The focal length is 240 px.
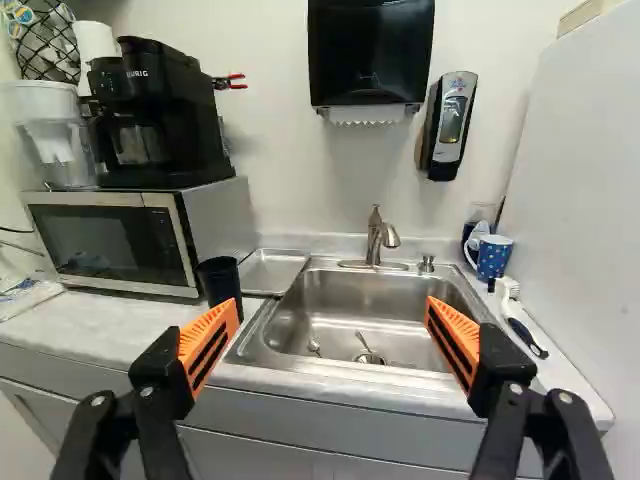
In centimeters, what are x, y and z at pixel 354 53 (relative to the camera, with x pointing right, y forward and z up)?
(5.8, 53.9, 45.9)

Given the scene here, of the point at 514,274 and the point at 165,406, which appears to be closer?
the point at 165,406

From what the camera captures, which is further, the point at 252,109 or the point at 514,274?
the point at 252,109

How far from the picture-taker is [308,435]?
0.500 meters

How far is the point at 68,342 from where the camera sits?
537 millimetres

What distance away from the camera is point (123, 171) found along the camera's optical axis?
2.022 feet

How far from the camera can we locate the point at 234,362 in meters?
0.495

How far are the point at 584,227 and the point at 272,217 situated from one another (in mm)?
915

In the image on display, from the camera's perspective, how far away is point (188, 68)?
1.911 feet

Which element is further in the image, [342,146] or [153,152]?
[342,146]

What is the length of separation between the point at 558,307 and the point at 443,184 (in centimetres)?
49.3

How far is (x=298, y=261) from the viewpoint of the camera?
0.918 metres

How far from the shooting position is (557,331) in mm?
515

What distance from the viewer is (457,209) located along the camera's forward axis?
863 millimetres

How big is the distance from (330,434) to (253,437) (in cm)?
19.0

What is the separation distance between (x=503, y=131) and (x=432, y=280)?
522mm

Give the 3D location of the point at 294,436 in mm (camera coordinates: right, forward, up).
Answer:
(-75, 510, -396)
